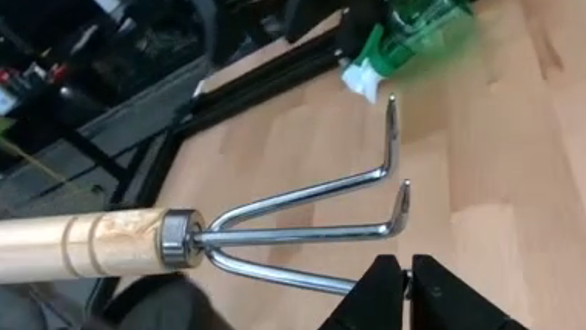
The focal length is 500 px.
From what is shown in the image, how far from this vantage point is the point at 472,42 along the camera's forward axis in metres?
0.52

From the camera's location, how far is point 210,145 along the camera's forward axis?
29.37 inches

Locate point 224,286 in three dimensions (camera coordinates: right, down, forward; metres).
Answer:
(-0.067, 0.121, 0.505)

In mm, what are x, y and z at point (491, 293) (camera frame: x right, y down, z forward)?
(134, 87, 320)

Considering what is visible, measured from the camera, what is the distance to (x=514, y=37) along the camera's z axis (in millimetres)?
486

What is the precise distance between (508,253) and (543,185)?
61mm

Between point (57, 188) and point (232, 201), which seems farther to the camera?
point (57, 188)

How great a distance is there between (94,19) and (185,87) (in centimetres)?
119.3

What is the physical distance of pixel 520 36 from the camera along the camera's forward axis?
19.02 inches

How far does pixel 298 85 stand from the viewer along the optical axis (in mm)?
706

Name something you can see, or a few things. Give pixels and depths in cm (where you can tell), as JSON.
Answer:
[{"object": "green spray bottle", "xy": [415, 20], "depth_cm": 51.1}, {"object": "hand fork", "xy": [290, 235]}]

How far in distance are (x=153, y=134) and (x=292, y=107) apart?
2.97m

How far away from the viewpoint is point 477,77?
1.573 feet

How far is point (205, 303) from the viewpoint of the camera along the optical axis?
36.3 cm

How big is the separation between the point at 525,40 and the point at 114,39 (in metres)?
2.12

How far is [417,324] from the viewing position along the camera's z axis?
88mm

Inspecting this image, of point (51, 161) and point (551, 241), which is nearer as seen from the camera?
point (551, 241)

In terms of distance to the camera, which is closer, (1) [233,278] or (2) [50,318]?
(1) [233,278]
